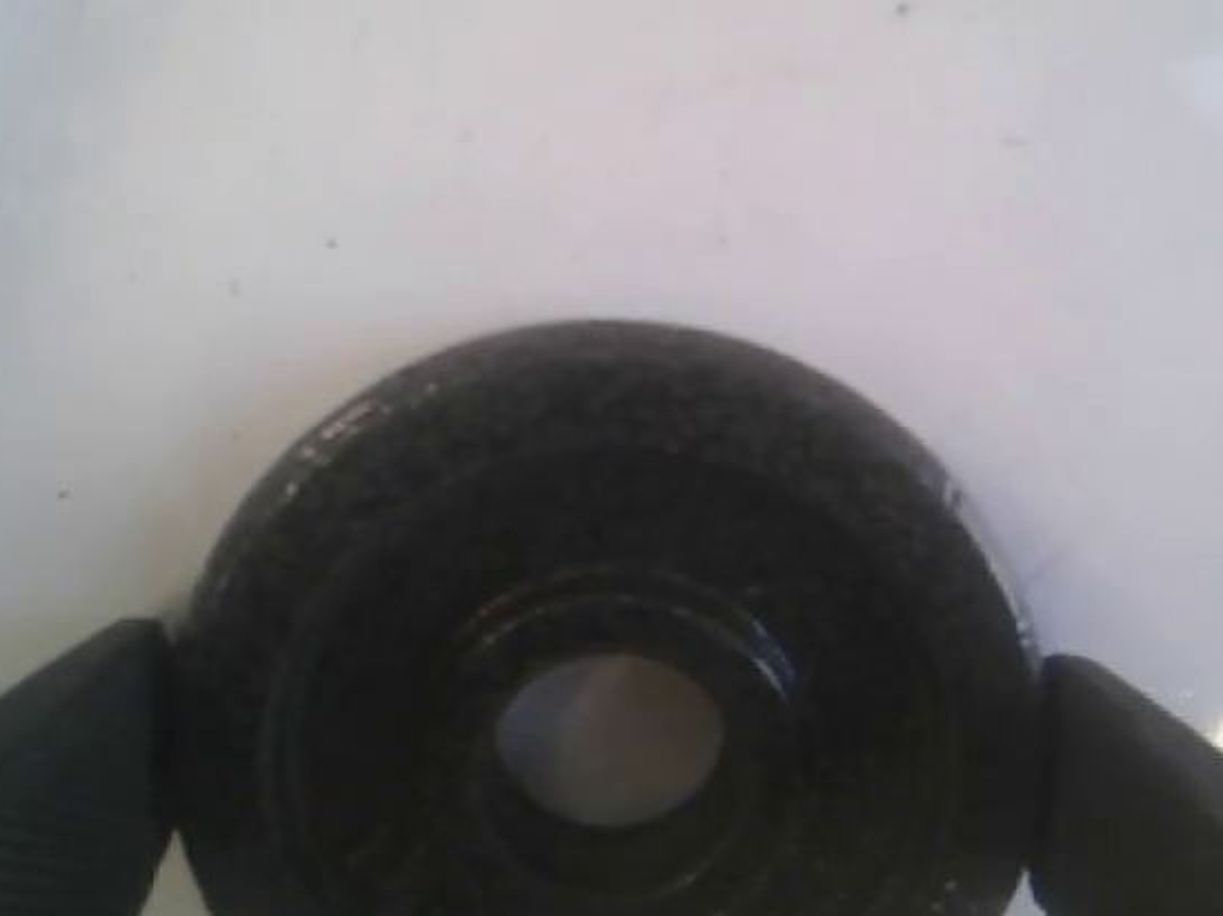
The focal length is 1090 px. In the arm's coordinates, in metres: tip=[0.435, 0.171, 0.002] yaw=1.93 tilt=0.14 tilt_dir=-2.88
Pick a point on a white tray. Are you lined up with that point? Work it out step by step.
White tray: at (581, 178)
Going straight down, the gripper lands at: (618, 762)
Gap right in the image ≈ -0.005 m
Gap up in the image ≈ 0.064 m
Image right, in the arm's axes = (cos(yaw), sin(yaw)) = (cos(1.93), sin(1.93)) = (-0.352, 0.936)
Image up, in the arm's axes = (-sin(yaw), cos(yaw)) = (-0.936, -0.352)
Move = gap right × image right + gap up × image up = -0.005 × (-0.352, 0.936) + 0.064 × (-0.936, -0.352) = (-0.058, -0.027) m
New position = tip + move = (0.435, 0.171) + (-0.058, -0.027) = (0.377, 0.144) m
Length of the move = √((-0.058)² + (-0.027)²) = 0.064 m
Lined up (within 0.02 m)? 0.064 ≥ 0.02, so no
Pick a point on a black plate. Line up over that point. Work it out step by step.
Black plate: at (359, 665)
Going straight down, the gripper lands at: (618, 762)
Gap right in the image ≈ -0.027 m
Gap up in the image ≈ 0.014 m
Image right, in the arm's axes = (cos(yaw), sin(yaw)) = (cos(1.93), sin(1.93)) = (-0.352, 0.936)
Image up, in the arm's axes = (-sin(yaw), cos(yaw)) = (-0.936, -0.352)
Move = gap right × image right + gap up × image up = -0.027 × (-0.352, 0.936) + 0.014 × (-0.936, -0.352) = (-0.004, -0.030) m
New position = tip + move = (0.435, 0.171) + (-0.004, -0.030) = (0.431, 0.141) m
Length of the move = √((-0.004)² + (-0.030)²) = 0.030 m
Lined up before the move (within 0.02 m)? 0.030 ≥ 0.02, so no
